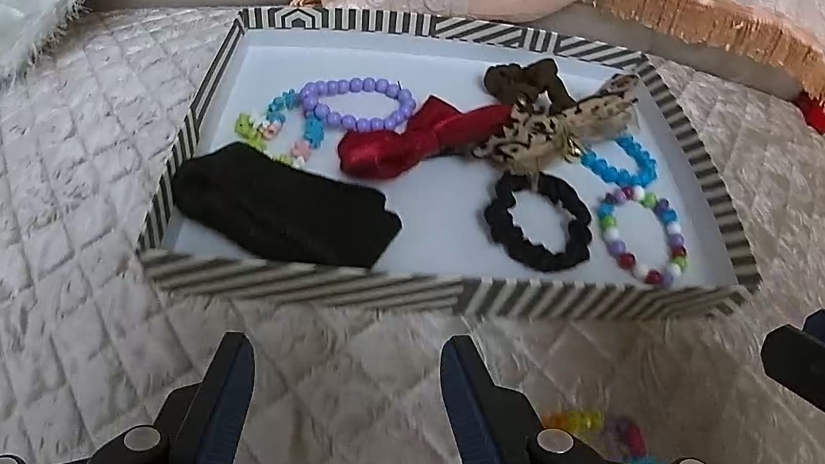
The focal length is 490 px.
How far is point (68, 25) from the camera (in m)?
0.430
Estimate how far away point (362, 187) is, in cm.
24.8
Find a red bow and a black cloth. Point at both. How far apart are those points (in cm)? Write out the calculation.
Red bow: pixel (371, 155), depth ≈ 25.9 cm
Black cloth: pixel (282, 212), depth ≈ 23.1 cm
Offset across the image ≈ 5.4 cm
Depth offset = 25.9 - 23.1 = 2.8 cm
Straight-line distance = √(offset across the image² + depth offset²) = √(5.4² + 2.8²) = 6.1 cm
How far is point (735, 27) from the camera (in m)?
0.341
